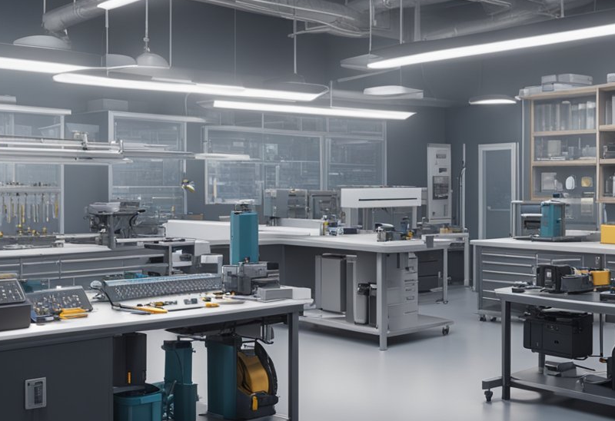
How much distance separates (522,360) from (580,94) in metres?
4.24

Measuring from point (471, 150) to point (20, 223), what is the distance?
674 cm

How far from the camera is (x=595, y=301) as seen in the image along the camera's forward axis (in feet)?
14.4

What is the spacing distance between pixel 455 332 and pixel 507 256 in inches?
42.1

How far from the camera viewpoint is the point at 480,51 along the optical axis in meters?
4.58

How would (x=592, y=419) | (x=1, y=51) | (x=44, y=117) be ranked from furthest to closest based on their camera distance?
1. (x=44, y=117)
2. (x=592, y=419)
3. (x=1, y=51)

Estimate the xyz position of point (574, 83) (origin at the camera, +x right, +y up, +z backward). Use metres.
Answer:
(3.14, 1.50, -8.90)

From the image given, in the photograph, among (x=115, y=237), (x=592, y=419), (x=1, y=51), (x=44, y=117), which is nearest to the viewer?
(x=1, y=51)

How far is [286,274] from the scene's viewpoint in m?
7.63

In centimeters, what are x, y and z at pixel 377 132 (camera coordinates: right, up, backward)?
(106, 118, -1135)

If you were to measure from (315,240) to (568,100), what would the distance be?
4102 mm

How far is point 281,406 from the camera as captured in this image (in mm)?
4608

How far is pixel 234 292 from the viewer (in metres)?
4.16

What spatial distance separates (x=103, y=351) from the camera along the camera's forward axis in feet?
10.7

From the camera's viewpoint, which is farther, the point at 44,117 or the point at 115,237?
the point at 44,117

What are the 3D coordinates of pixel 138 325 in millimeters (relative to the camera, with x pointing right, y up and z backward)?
(-762, -519, -3324)

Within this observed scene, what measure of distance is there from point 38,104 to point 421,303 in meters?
5.03

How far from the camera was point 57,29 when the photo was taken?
7553 millimetres

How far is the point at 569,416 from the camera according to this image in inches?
176

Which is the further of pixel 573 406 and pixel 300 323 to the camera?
pixel 300 323

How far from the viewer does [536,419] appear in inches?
173

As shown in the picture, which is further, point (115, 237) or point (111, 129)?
point (111, 129)

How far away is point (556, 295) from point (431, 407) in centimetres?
105
